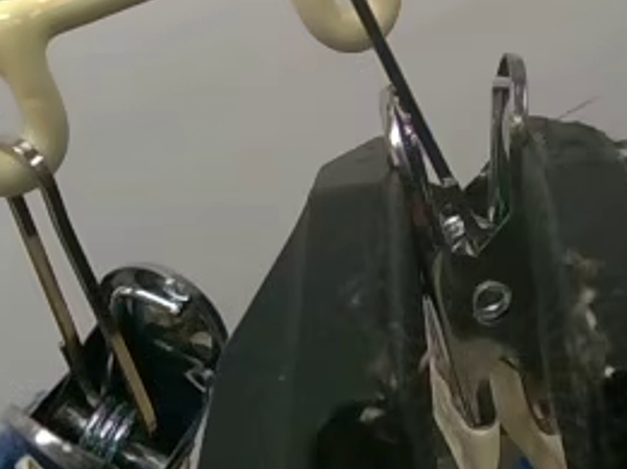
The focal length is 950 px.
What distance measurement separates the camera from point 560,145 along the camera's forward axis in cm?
9.0

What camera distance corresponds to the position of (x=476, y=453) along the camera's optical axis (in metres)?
0.104

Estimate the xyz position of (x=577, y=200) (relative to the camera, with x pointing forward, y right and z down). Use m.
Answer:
(0.081, 0.023, -0.003)

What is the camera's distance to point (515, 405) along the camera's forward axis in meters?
0.104

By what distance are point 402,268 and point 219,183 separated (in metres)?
0.601

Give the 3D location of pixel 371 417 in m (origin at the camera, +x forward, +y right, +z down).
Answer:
(0.068, 0.004, 0.013)

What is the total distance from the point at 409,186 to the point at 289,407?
3.1cm

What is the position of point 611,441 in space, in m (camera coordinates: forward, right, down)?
(0.067, 0.021, 0.014)

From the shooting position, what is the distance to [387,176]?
0.093 metres

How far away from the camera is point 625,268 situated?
2.88 inches

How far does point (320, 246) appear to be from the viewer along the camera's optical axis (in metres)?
0.083

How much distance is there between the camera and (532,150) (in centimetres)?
9.0

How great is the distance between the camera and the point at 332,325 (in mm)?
74

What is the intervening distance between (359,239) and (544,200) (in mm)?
16

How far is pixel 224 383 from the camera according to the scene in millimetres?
75
